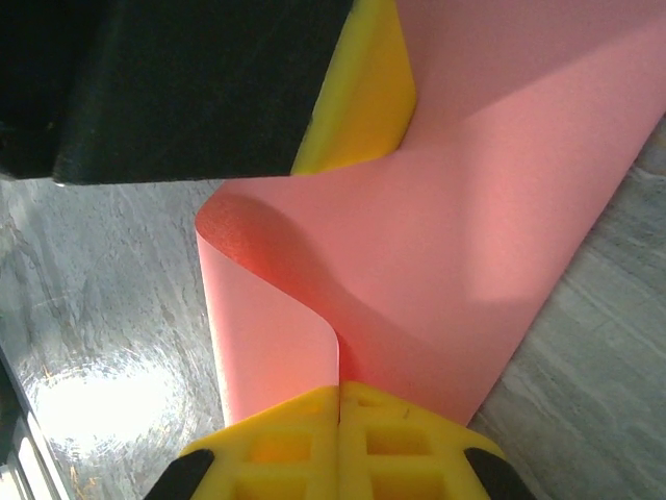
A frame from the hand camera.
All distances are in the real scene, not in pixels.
Query: The point at (541,275) from the point at (124,200), distance? Use a full sentence.
Result: Measured in 3D, the distance from the point at (541,275) to the point at (124,200) is 170 millimeters.
Query: The point at (313,94) from the point at (556,52), distance? Use a full sentence.
Result: Measured in 3D, the distance from the point at (313,94) to the point at (556,52) is 50 millimeters.
Query: The point at (161,364) from the point at (352,159), distance? Use a full sentence.
Result: Measured in 3D, the distance from the point at (161,364) to the point at (352,159) is 125 millimeters.
